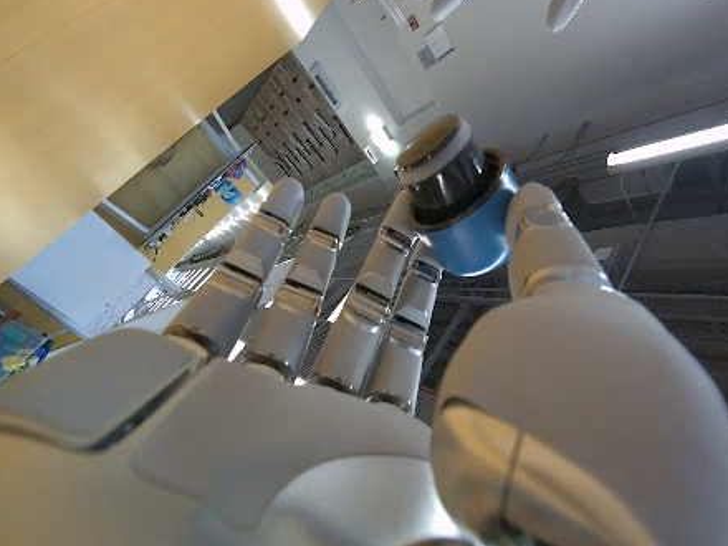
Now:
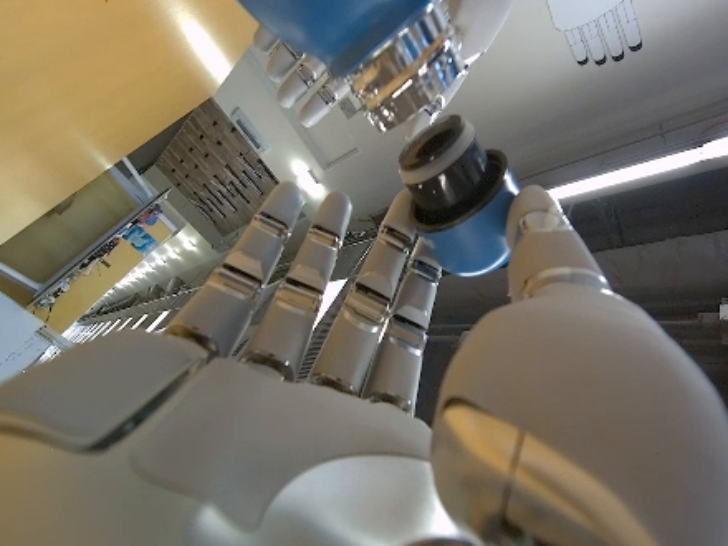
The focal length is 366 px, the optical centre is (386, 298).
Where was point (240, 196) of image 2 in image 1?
[316, 153]
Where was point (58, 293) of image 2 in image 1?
[163, 238]
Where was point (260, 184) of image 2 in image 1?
[335, 142]
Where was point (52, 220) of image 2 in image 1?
[155, 170]
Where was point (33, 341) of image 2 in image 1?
[144, 279]
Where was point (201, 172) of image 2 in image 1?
[280, 130]
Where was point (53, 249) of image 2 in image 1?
[158, 197]
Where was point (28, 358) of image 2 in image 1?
[140, 293]
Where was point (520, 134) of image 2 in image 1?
[620, 81]
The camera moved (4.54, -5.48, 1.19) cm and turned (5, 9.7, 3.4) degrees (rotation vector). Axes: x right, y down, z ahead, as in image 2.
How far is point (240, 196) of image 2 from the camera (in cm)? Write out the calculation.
Match in image 1: (316, 153)
Lens distortion: small, but non-square pixels can throw off triangulation
Estimated depth ~ 527.9 cm
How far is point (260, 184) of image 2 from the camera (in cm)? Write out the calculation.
Match in image 1: (335, 142)
Lens distortion: small, but non-square pixels can throw off triangulation
Estimated depth ~ 505.2 cm
